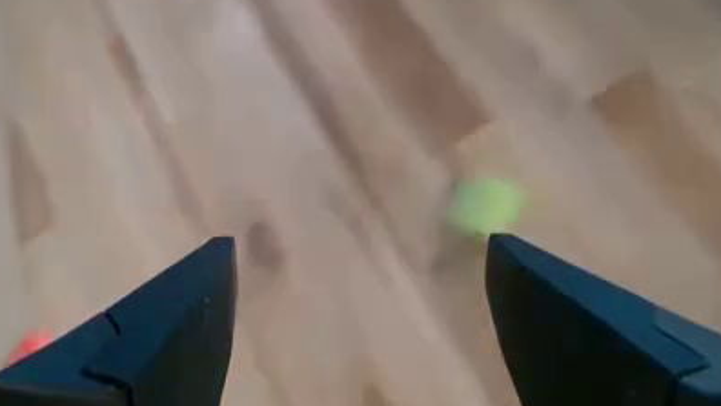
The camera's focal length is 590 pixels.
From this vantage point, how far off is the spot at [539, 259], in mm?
96 millimetres
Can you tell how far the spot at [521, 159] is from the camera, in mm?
334 millimetres
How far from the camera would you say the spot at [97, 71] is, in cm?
41.4 centimetres
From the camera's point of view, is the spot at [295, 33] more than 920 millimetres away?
no
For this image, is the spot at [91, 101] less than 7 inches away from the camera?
no
